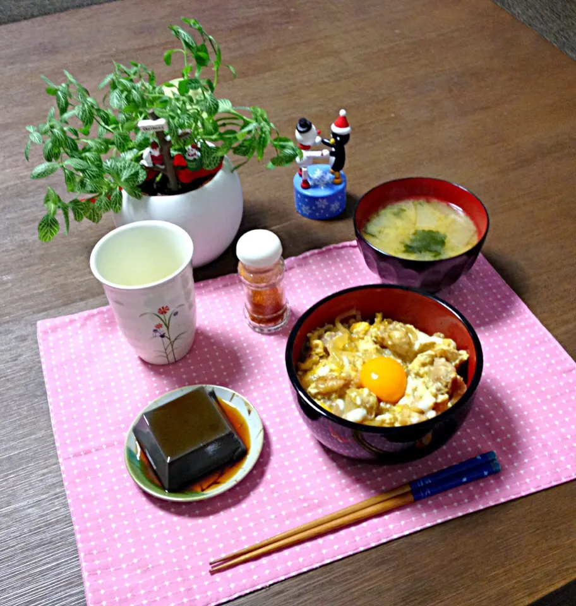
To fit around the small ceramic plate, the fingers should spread 10 cm.
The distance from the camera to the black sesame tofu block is 66 cm.
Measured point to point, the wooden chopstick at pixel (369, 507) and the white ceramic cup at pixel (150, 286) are 22 cm apart.
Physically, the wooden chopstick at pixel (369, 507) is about 21 cm in length.
